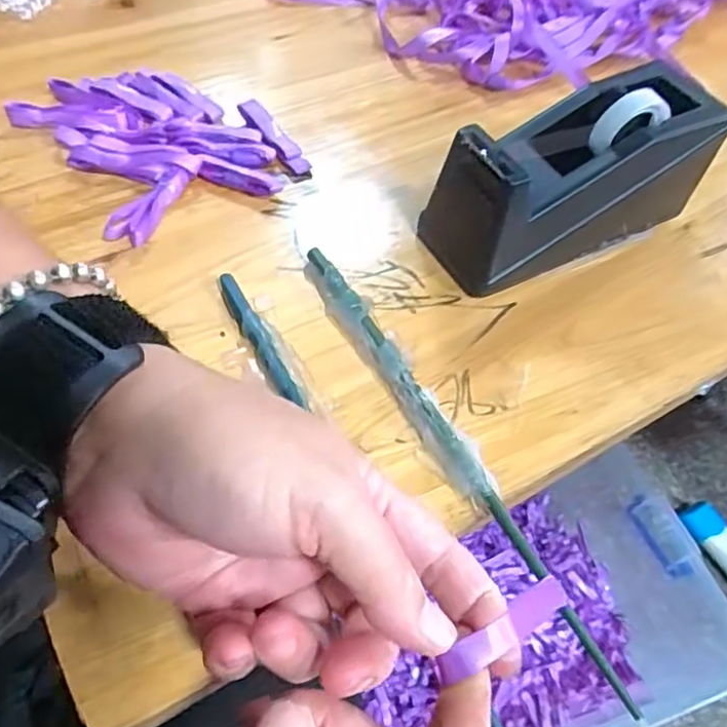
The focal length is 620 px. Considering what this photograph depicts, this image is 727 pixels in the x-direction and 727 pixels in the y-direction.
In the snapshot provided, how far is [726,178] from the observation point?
392mm

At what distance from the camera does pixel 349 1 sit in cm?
48.4

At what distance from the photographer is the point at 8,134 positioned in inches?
14.22

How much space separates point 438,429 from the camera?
0.265 metres

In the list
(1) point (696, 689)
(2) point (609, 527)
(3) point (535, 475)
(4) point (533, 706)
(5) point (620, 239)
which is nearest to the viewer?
(3) point (535, 475)

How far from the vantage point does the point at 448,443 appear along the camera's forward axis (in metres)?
0.261

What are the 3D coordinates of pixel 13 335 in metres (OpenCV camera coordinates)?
(-0.091, -0.007, 0.162)

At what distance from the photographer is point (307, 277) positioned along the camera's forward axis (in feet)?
1.031

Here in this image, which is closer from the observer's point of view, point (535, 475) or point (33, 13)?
point (535, 475)

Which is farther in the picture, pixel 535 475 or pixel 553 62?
pixel 553 62

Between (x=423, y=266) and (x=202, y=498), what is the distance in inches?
7.92

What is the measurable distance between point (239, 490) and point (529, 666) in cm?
68.7

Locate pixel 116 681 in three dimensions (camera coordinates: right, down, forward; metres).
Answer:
(-0.083, 0.107, 0.207)

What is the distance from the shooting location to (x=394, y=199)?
0.355 metres

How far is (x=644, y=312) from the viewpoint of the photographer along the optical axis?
1.057 feet

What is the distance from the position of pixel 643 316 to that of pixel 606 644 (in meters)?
0.653

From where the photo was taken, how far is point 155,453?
0.163m

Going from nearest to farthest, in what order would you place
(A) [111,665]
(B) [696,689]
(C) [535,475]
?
(A) [111,665], (C) [535,475], (B) [696,689]

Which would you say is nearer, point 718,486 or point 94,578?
point 94,578

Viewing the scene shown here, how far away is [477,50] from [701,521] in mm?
870

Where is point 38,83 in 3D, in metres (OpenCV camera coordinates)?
(-0.211, -0.182, 0.403)

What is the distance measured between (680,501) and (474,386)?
94.1 cm

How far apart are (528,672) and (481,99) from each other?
2.056ft
